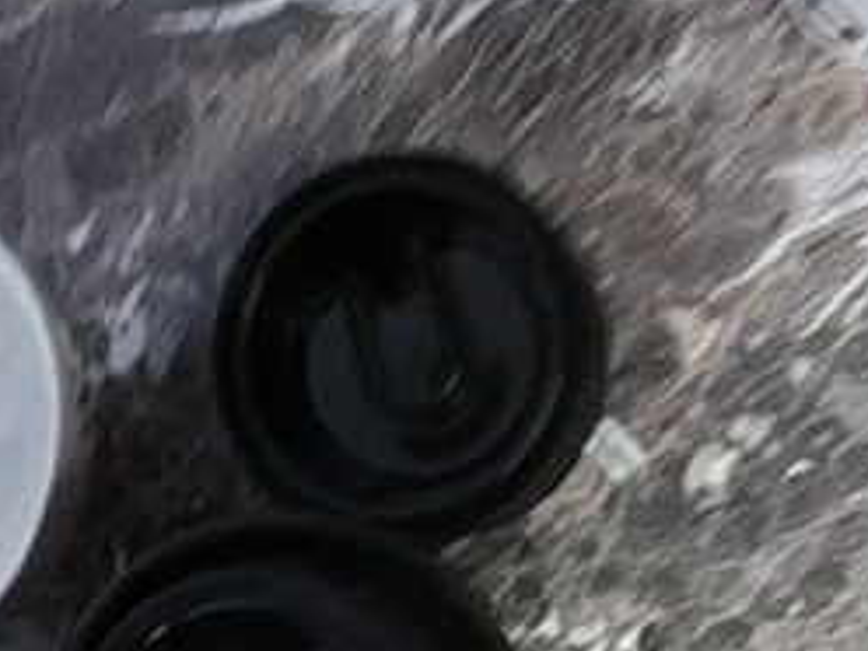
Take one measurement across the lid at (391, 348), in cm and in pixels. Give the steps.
Actual size ≈ 9.0 cm
Edge pixels: (218, 348), (603, 348)
Size in pixels = 603 - 218 = 385 px
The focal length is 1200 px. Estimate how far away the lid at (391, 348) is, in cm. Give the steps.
Distance from the camera = focal length * actual size / size in pixels = 1200 * 9.0 / 385 = 28.1 cm
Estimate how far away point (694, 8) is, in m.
0.327
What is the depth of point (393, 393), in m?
0.281
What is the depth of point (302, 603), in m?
0.180
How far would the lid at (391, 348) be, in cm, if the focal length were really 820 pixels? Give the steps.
Distance from the camera = focal length * actual size / size in pixels = 820 * 9.0 / 385 = 19.2 cm
